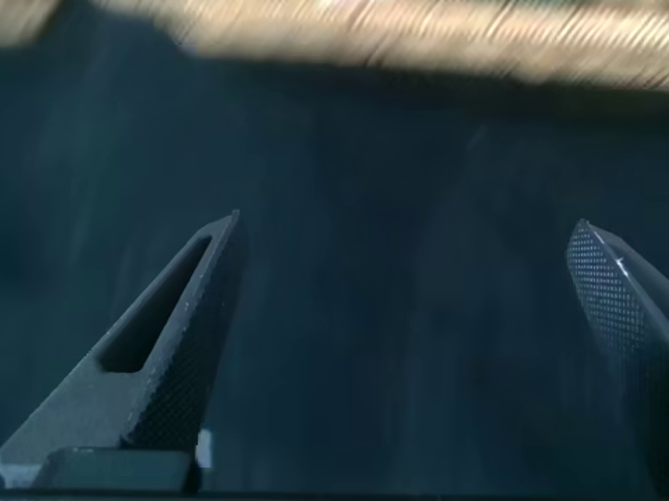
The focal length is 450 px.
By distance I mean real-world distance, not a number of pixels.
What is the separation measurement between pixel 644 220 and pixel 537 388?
0.108m

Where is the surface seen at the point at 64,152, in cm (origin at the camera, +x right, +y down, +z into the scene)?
(-18.0, -6.6, 31.9)

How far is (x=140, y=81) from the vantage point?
0.975ft

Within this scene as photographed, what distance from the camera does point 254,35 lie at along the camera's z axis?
0.846 feet

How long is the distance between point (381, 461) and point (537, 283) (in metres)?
0.144

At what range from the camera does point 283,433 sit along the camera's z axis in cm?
29.4

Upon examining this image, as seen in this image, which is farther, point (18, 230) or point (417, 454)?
point (18, 230)

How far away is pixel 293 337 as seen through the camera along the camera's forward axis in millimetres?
286

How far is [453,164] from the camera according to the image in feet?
0.815

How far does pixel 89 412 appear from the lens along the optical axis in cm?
7.4

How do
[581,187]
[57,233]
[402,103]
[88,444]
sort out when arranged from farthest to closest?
1. [57,233]
2. [402,103]
3. [581,187]
4. [88,444]

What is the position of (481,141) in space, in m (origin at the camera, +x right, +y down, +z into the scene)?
(0.081, -0.060, 0.243)

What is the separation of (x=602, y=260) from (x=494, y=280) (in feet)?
0.471

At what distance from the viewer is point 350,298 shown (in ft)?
0.894

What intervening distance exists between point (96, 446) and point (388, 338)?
0.697 ft

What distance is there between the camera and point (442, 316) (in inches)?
10.16

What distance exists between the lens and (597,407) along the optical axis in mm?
238

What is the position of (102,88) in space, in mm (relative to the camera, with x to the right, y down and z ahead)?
(-149, -105, 305)

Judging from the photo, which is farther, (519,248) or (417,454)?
(417,454)

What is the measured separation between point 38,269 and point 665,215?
0.399m

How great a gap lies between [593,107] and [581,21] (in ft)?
0.156

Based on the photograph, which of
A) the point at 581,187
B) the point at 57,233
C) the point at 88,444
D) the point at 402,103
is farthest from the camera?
the point at 57,233

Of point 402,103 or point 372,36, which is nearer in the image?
point 372,36
